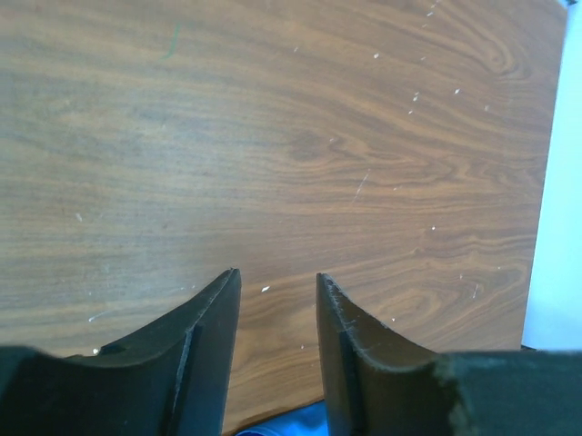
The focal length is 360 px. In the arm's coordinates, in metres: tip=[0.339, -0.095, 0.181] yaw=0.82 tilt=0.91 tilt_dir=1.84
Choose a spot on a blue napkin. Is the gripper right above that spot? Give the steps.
Blue napkin: at (306, 421)
Spot straight below the gripper: (167, 231)
Error right in the image ≈ 0.133 m
Error up in the image ≈ -0.214 m
Image right, in the arm's axes = (cos(yaw), sin(yaw)) = (cos(0.82), sin(0.82)) = (0.682, 0.731)
Image up, in the arm's axes = (-sin(yaw), cos(yaw)) = (-0.731, 0.682)
Move = error right * image right + error up * image up = 0.133 * (0.682, 0.731) + (-0.214) * (-0.731, 0.682) = (0.247, -0.049) m
New position = tip + move = (0.339, -0.095) + (0.247, -0.049) = (0.586, -0.144) m
Length of the move = sqrt(0.247^2 + (-0.049)^2) = 0.252 m
Lined up (within 0.02 m)? 0.252 >= 0.02, so no
